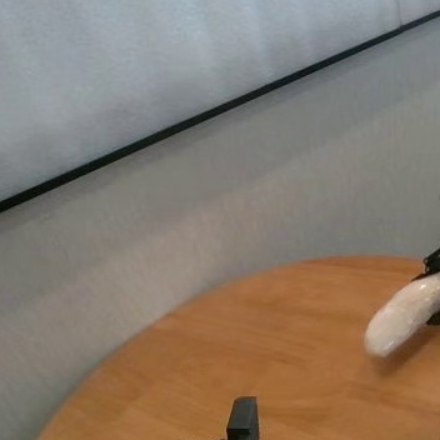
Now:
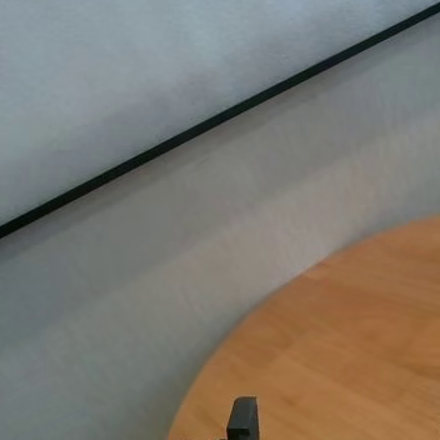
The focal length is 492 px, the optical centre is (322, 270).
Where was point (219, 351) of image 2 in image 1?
[63, 409]
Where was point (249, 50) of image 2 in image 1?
[94, 115]
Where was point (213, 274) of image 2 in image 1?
[56, 330]
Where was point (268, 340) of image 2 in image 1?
[115, 393]
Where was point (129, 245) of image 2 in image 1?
out of view
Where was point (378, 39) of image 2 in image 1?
[220, 110]
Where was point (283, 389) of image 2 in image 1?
out of view
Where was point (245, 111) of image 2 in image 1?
[90, 171]
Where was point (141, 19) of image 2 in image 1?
out of view
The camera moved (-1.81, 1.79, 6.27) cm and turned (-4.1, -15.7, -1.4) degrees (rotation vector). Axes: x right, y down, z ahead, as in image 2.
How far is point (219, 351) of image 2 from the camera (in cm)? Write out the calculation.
In image 1: (63, 409)
Lens distortion: small
Corrected for the turn = (63, 409) rotated by (4.1, 15.7, 1.4) degrees = (217, 356)
Disparity in y = 356 - 351 = 5 px, too small to triangulate
Depth by eye: about 62.3 cm
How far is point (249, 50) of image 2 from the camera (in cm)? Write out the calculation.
In image 1: (94, 115)
Lens distortion: small
Corrected for the turn = (94, 115) rotated by (4.1, 15.7, 1.4) degrees = (243, 86)
Disparity in y = 86 - 50 = 36 px
Pixels from centre = 86 - 270 = -184 px
Depth = (focal length * move down - pixels from centre * move ahead) / disparity = (492 * 1.79 - (-184) * 6.27) / 36 = (880.68 - (-1153.68)) / 36 = 2034.36 / 36 = 56.5 cm
